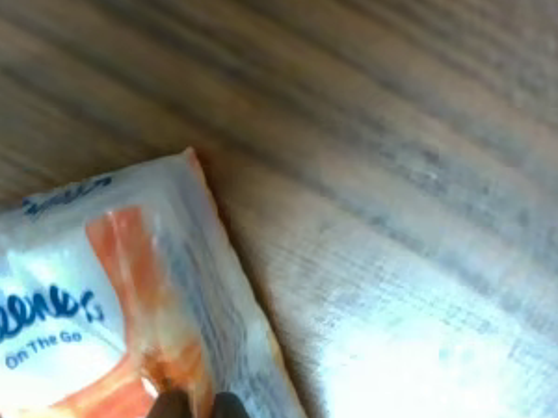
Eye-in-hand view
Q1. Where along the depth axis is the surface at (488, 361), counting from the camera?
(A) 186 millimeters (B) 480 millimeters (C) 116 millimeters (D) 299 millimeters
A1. (C) 116 millimeters

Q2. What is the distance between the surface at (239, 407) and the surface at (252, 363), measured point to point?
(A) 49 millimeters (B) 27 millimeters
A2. (B) 27 millimeters

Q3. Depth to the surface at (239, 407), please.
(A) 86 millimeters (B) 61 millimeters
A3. (A) 86 millimeters

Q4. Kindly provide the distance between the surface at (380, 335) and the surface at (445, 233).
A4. 24 millimeters.

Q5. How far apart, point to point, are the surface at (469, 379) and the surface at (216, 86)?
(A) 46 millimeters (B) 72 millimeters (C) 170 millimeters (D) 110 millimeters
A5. (B) 72 millimeters

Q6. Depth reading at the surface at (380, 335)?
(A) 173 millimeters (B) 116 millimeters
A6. (B) 116 millimeters

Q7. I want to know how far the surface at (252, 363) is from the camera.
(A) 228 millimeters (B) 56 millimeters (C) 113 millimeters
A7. (C) 113 millimeters

